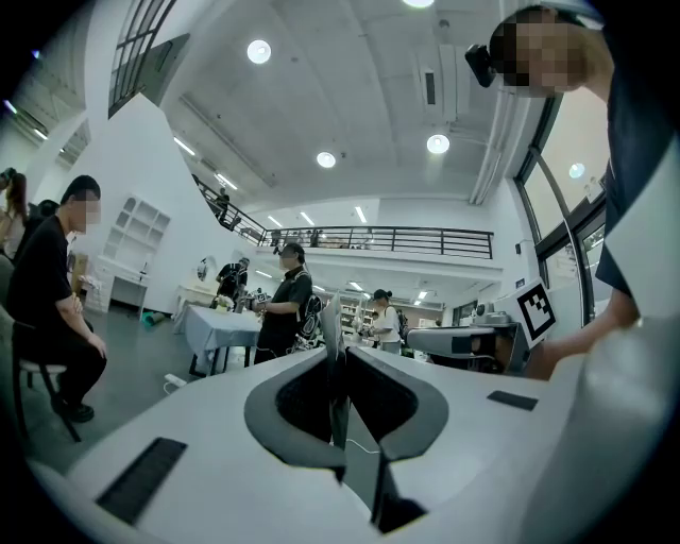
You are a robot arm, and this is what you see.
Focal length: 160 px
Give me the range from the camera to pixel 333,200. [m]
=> about 6.15 m
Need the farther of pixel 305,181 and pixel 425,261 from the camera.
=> pixel 305,181
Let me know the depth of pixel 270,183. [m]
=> about 6.79 m
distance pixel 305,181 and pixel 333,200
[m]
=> about 1.65 m
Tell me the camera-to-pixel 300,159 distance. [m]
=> about 5.39 m
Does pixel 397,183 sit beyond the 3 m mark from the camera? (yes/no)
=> yes
